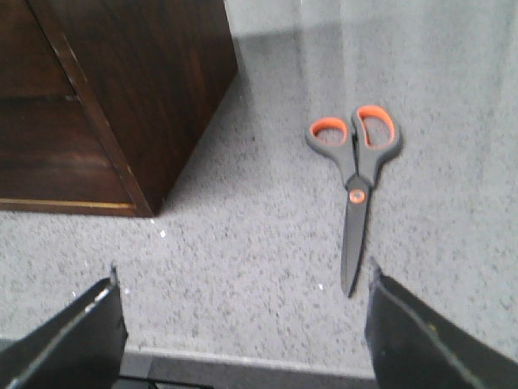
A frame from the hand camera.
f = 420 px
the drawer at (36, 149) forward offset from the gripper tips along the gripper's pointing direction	21 cm.
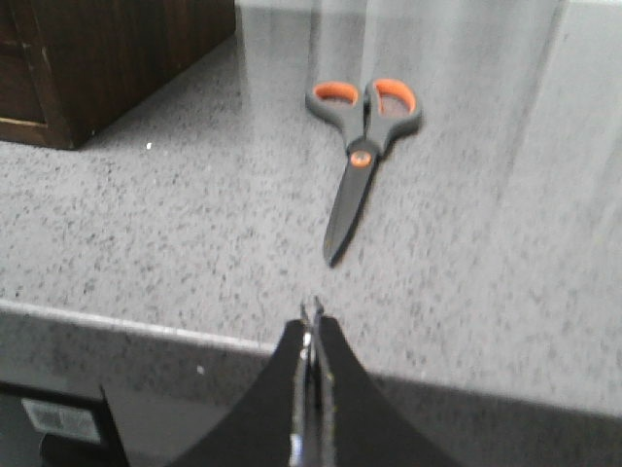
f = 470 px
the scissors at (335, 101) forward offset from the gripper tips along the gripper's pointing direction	26 cm.
